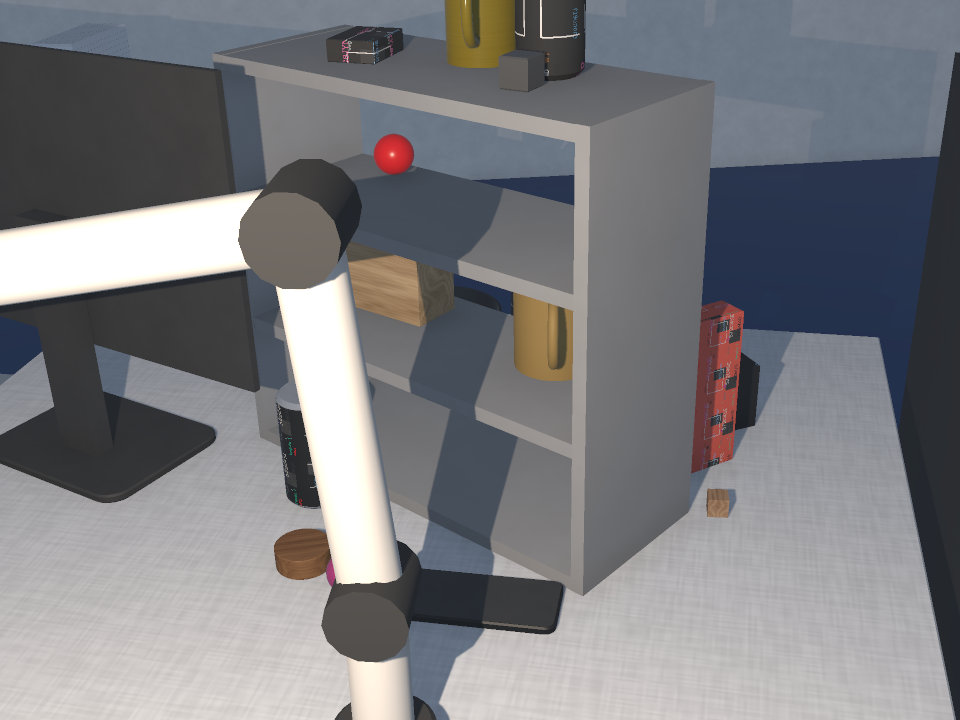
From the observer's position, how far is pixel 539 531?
1142 millimetres

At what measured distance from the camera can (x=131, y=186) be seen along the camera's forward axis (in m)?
1.13

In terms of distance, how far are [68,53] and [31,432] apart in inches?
18.21

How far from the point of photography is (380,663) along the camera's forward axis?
831 millimetres

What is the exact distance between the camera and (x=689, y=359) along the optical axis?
1.10 m

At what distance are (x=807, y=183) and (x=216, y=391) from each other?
11.079 feet

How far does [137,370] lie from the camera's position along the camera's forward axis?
1.51 meters

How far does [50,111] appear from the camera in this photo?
3.782 feet

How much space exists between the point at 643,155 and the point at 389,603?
0.41 metres

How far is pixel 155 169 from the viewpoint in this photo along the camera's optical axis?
1105 mm

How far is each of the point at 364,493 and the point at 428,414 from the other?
0.59m

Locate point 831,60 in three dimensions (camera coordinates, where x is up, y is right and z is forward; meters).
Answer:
(1.124, 1.319, 4.434)

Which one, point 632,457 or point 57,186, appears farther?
point 57,186

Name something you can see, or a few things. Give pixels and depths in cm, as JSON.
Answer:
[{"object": "ball", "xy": [393, 154], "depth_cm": 122.5}, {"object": "monitor", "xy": [99, 164], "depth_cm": 114.5}]

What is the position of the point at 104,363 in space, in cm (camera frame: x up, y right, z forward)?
(-0.5, -48.7, 153.2)

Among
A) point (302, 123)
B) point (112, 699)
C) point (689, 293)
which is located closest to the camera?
point (112, 699)

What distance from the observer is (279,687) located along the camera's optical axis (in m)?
0.98

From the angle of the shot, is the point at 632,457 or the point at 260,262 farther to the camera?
the point at 632,457
